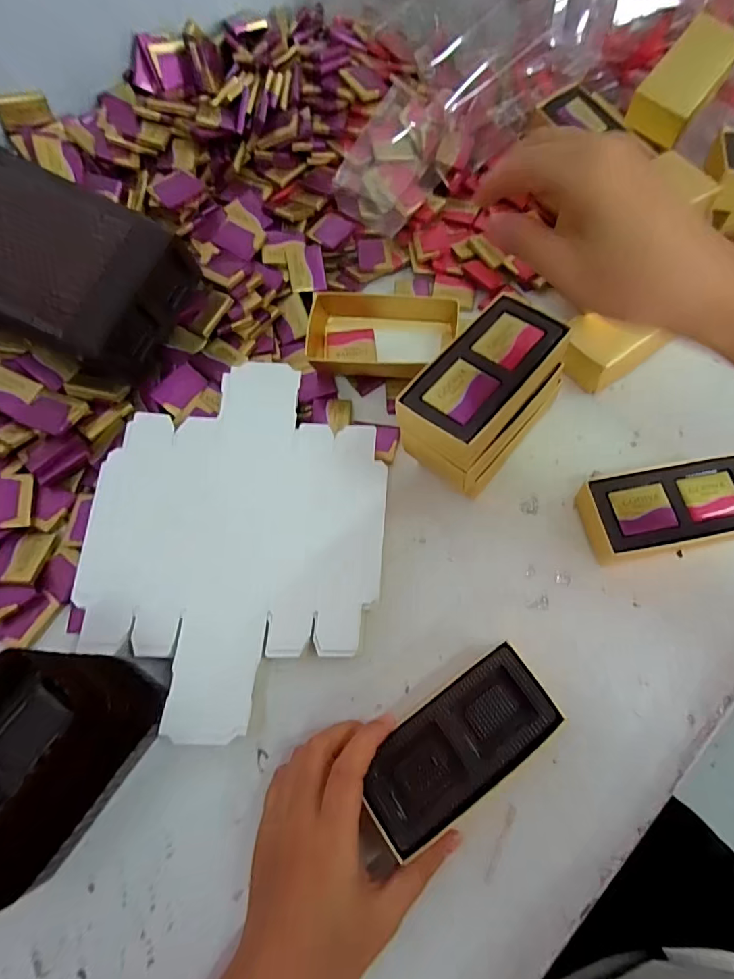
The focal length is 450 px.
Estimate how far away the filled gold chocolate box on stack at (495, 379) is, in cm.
29.3
